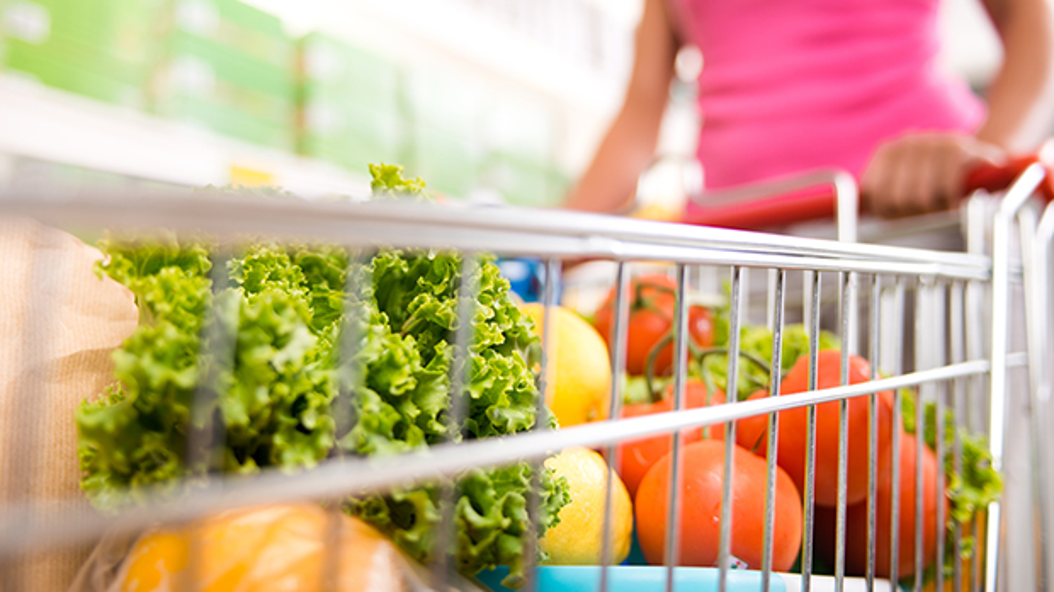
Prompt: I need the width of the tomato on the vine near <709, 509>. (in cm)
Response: 8.0 cm

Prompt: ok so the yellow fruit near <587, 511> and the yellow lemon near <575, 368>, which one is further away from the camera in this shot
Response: The yellow lemon

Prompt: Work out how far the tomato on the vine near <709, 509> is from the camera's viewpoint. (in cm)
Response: 40.5 cm

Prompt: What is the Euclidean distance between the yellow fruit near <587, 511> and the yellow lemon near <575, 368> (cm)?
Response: 9.2 cm

